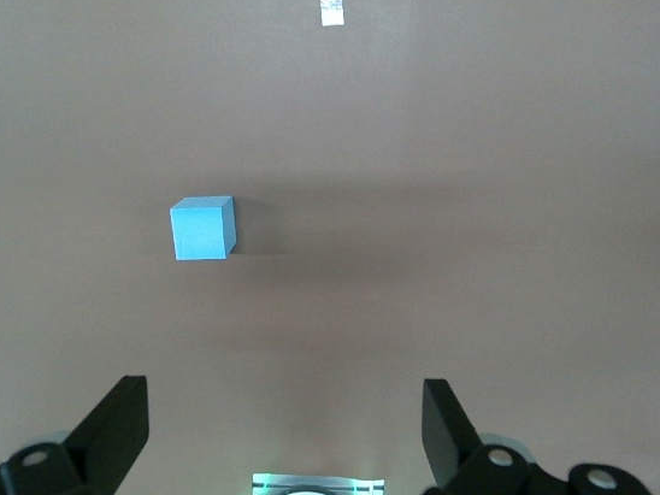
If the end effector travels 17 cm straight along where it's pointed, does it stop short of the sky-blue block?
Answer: yes
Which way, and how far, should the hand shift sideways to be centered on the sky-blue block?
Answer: left by 11.9 cm
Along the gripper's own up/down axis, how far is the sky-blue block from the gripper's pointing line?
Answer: up by 0.9 cm
